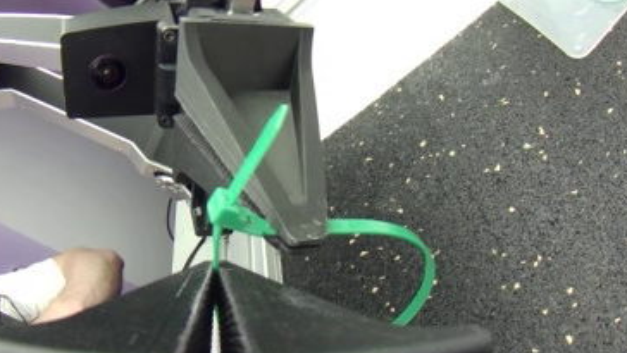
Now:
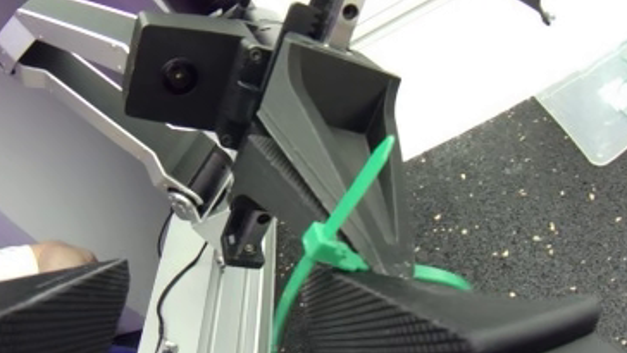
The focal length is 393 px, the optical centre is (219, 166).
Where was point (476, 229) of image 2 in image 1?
[463, 149]
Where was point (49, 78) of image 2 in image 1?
[17, 96]
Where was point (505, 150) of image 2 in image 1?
[479, 62]
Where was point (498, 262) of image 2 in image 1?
[492, 178]
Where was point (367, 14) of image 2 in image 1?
out of view
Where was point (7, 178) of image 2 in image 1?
[16, 198]
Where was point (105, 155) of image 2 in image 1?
[106, 153]
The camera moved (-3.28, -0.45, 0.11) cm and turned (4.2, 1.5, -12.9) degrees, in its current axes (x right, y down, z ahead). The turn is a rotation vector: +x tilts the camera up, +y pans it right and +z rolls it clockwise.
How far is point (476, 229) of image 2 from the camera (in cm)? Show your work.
Same point in image 1: (463, 149)
Lens distortion: too large to triangulate
Depth by eye ≈ 29.8 cm
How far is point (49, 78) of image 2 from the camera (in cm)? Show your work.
Same point in image 1: (17, 96)
Lens distortion: too large to triangulate
Depth by eye ≈ 36.4 cm
